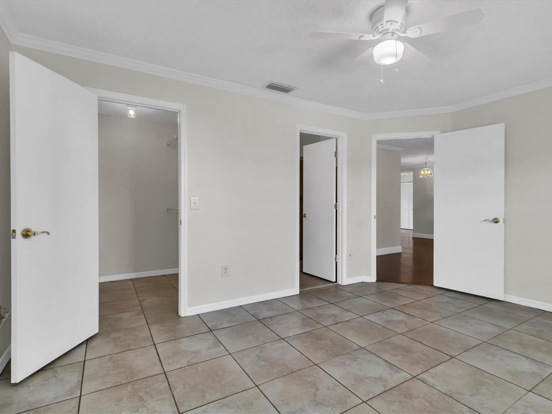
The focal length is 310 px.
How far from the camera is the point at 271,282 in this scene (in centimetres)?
364

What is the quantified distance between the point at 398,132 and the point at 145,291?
3986mm

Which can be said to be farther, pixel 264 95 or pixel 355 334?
pixel 264 95

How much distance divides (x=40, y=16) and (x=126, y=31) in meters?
0.52

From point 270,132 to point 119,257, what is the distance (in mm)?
2856

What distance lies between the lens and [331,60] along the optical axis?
2.72 m

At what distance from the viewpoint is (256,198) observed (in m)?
3.51

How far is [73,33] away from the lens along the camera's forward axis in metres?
2.37

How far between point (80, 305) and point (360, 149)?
12.1ft

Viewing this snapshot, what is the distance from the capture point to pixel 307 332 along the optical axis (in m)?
2.69

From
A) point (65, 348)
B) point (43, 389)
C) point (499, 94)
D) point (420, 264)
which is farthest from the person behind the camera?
point (420, 264)

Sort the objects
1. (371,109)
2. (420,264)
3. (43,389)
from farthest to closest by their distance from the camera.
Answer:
(420,264), (371,109), (43,389)

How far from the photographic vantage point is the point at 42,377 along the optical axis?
6.66ft

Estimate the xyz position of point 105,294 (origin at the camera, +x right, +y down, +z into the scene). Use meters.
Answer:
(-2.05, 1.06, 3.78)

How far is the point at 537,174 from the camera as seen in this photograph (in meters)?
3.21

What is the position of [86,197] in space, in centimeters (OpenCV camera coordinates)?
(-151, -8, 249)

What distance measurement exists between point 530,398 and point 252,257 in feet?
8.29

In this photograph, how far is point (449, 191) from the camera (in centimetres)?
388

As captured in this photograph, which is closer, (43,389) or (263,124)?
(43,389)

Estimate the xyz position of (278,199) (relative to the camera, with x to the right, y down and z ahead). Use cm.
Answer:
(3, -9, 368)

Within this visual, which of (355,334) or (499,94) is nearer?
(355,334)

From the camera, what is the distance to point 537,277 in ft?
10.5

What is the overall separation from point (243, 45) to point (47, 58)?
1.58 meters
